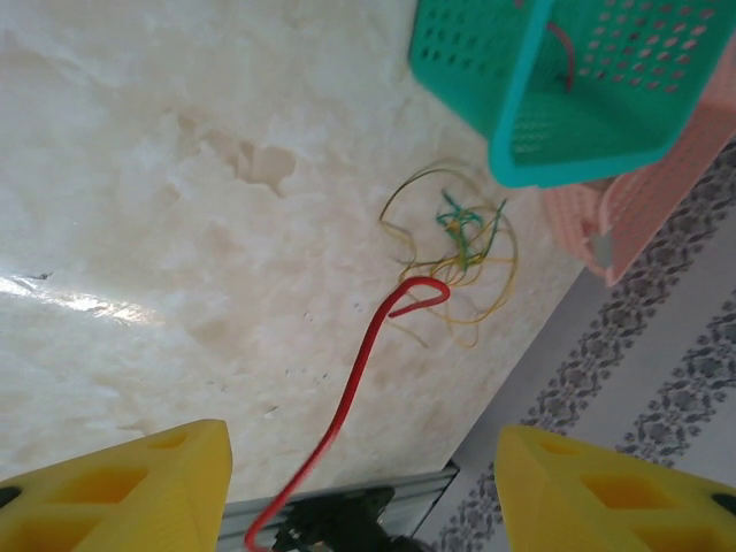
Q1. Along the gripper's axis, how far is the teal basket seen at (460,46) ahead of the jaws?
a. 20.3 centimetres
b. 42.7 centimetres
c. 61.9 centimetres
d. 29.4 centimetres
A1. a

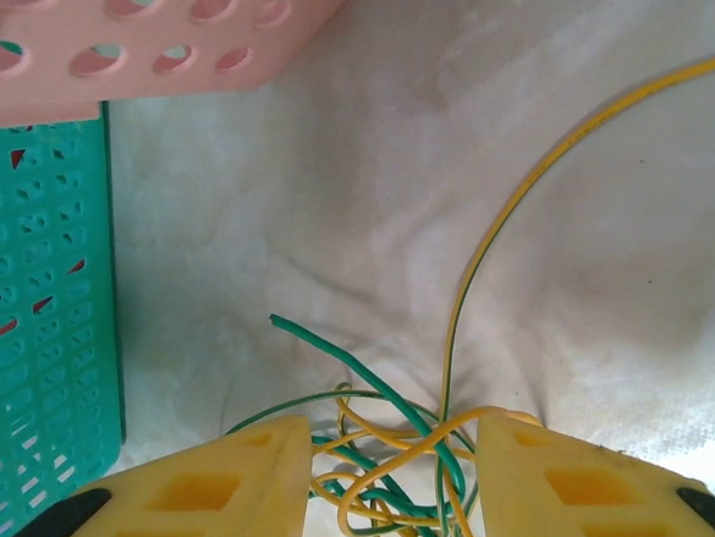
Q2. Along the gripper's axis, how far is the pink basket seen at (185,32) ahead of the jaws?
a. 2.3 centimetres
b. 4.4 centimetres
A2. a

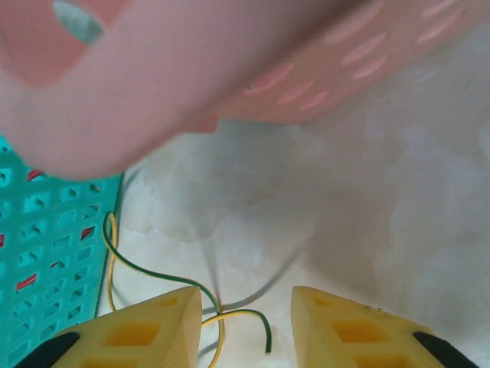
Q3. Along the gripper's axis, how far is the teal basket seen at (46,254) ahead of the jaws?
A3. 2.0 centimetres

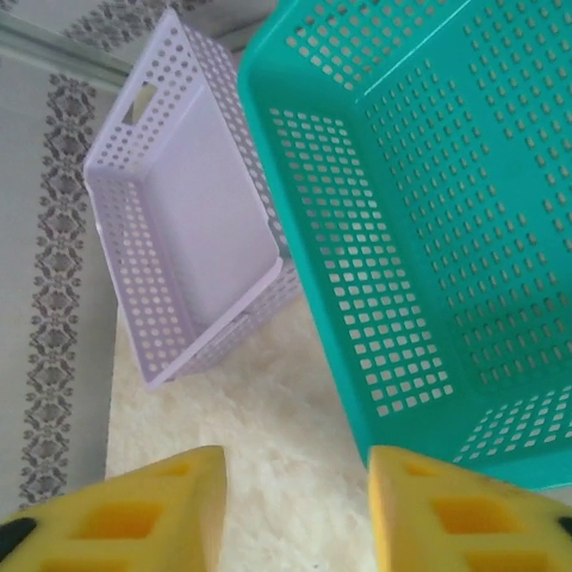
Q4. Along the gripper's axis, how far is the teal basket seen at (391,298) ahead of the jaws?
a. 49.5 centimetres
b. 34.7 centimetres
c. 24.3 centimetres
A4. c

